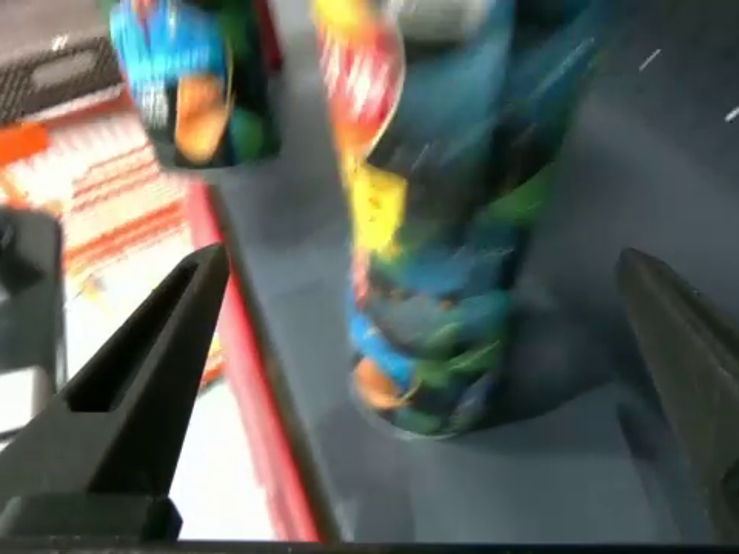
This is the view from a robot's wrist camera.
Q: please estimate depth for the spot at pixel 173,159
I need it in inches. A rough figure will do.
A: Around 10 inches
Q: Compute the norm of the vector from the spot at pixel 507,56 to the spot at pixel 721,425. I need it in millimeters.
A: Around 79 millimeters
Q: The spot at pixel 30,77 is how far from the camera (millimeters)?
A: Around 626 millimeters
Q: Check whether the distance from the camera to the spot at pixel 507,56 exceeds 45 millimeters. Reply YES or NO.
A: YES
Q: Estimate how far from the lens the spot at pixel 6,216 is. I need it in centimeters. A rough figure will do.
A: Around 48 centimeters
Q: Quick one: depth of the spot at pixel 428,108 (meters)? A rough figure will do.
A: Around 0.11 meters
